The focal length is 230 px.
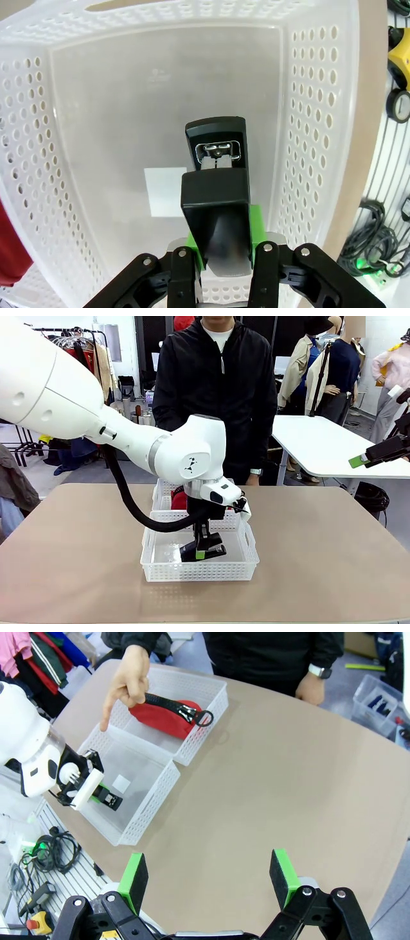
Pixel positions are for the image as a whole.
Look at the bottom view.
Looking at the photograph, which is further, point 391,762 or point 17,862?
point 17,862

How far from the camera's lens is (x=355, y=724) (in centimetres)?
44.1

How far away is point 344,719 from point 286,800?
246 millimetres

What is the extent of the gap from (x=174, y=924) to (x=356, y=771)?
0.480 meters

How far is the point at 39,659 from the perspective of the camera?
1233 millimetres

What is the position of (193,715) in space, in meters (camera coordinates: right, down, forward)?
(-0.026, -0.157, 0.472)

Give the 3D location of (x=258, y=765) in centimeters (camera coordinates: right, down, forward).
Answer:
(11.2, -5.1, 47.9)

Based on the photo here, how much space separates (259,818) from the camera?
44.0 cm

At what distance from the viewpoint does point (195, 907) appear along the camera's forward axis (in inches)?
16.24

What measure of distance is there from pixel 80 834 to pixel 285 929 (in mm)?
616

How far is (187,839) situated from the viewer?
18.45 inches

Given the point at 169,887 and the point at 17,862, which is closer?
the point at 169,887

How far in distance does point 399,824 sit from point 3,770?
2518mm

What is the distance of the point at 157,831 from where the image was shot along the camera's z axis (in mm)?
495

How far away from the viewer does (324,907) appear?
0.083m

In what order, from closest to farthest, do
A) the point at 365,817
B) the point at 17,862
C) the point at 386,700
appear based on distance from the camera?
the point at 365,817 → the point at 17,862 → the point at 386,700

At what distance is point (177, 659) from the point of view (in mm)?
2210

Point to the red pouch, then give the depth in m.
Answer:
(164, 714), 0.510 m
